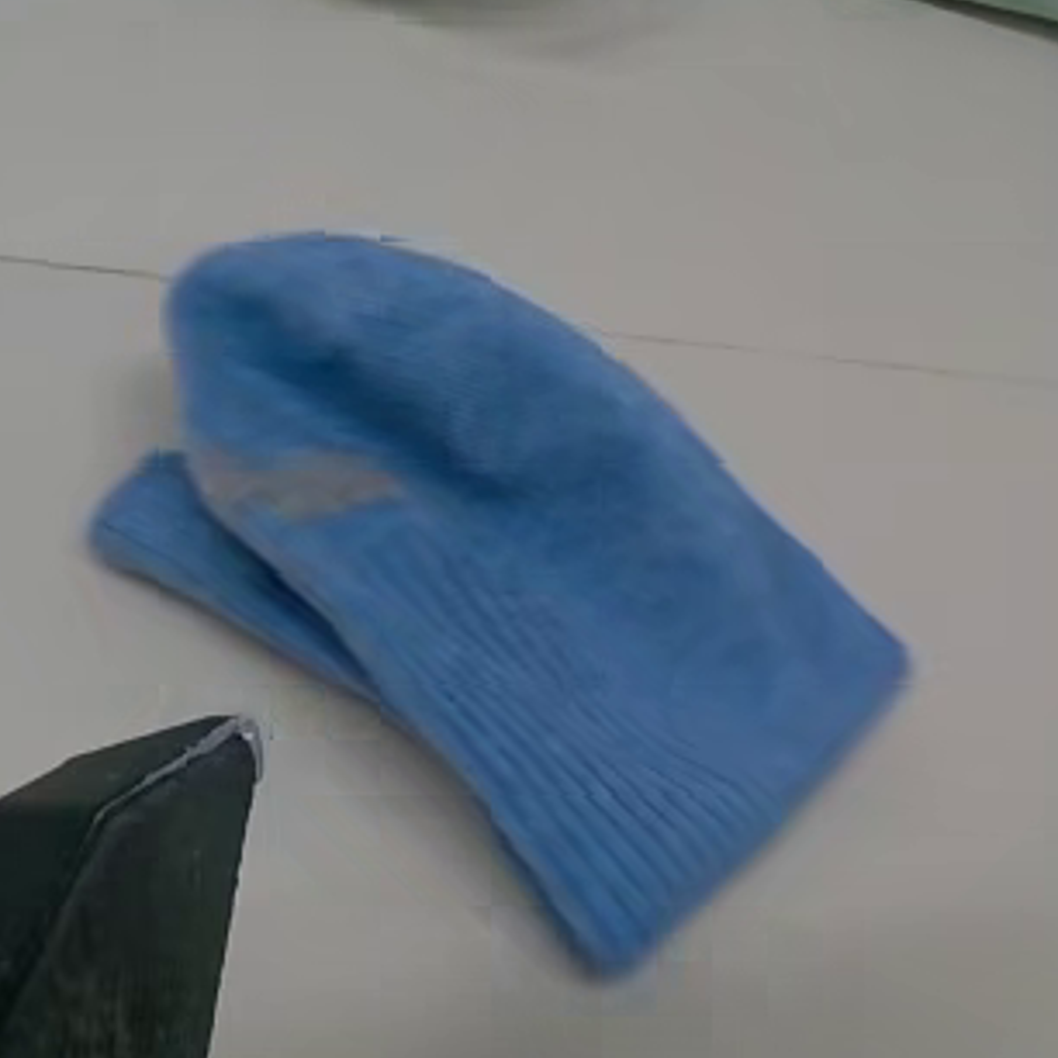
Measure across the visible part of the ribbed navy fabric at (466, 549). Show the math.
Real size ≈ 11.8 cm
Edges: (170, 300), (787, 819)
Size in pixels = √((787 - 170)² + (819 - 300)²) = 806 px
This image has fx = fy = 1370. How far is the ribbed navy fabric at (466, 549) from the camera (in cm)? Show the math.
Depth = focal length · real size / size in pixels = 1370 · 11.8 / 806 = 20.1 cm
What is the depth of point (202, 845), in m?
0.090
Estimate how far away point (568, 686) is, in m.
0.191
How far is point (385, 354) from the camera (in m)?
0.196
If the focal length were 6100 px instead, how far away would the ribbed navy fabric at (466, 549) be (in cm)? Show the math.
Depth = focal length · real size / size in pixels = 6100 · 11.8 / 806 = 89.3 cm
